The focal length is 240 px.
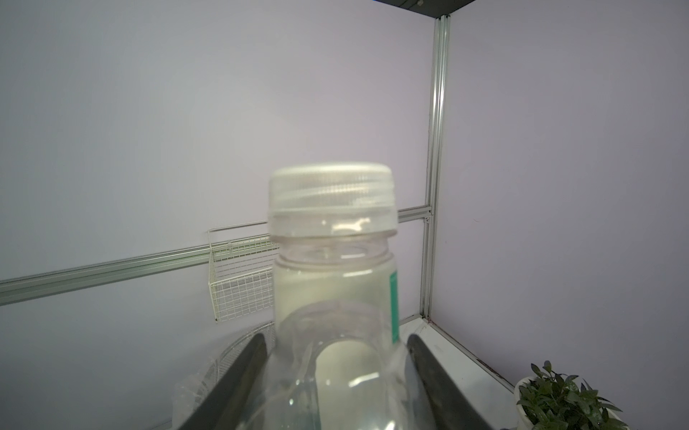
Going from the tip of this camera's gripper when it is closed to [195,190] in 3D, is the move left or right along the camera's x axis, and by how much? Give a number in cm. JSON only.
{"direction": "left", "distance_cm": 31.3}

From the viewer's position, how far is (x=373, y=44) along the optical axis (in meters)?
0.66

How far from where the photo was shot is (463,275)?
0.80 metres

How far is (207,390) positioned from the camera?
0.36 metres

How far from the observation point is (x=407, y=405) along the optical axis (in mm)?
97

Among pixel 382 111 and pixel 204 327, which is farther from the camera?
pixel 382 111

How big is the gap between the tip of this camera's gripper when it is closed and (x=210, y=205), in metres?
0.55

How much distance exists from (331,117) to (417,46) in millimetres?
353

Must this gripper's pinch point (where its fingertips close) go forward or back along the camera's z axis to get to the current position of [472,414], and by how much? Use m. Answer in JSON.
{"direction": "back", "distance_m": 0.035}

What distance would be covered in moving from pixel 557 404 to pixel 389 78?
0.77m

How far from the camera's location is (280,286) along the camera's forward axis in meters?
0.10

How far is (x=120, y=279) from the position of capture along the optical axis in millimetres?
504

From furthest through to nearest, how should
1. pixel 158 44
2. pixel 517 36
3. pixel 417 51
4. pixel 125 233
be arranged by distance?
1. pixel 417 51
2. pixel 517 36
3. pixel 125 233
4. pixel 158 44

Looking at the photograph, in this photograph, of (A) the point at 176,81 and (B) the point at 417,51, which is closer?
(A) the point at 176,81

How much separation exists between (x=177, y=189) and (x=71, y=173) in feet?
0.54

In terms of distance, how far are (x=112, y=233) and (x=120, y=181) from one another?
0.329 ft

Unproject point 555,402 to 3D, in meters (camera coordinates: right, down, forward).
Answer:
(0.381, 0.314, 0.422)

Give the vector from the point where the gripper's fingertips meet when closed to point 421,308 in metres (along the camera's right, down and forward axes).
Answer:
(0.330, 0.310, 0.863)

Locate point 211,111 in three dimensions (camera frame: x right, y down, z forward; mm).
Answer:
(-271, -199, 519)

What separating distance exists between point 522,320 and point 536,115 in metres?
0.50

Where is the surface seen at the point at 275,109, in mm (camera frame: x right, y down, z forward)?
(-150, -226, 575)

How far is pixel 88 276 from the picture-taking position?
0.47 m

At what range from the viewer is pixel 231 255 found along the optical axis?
58.1cm

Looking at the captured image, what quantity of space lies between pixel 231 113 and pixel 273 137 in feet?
0.33

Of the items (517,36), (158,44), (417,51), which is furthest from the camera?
(417,51)

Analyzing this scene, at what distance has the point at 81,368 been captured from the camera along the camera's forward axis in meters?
0.51

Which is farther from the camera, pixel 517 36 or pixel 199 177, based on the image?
pixel 517 36
